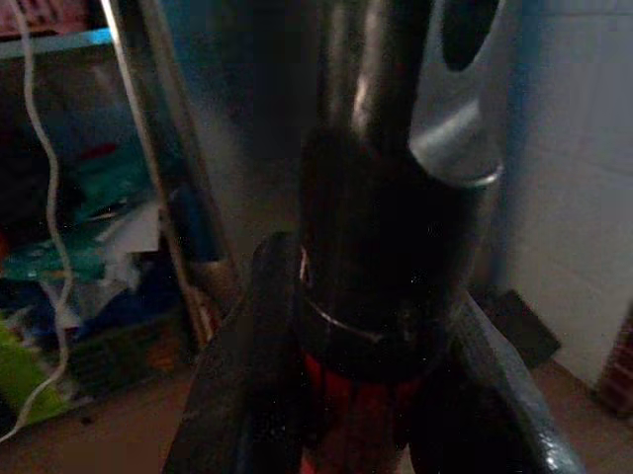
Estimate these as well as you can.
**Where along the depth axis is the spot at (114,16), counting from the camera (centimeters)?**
63.7 cm

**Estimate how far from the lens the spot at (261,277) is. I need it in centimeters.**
7.0 cm

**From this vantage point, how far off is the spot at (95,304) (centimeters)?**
88.0 cm

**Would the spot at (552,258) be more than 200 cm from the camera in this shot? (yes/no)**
no

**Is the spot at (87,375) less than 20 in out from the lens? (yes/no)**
no

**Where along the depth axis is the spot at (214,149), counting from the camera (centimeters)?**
56.9 cm

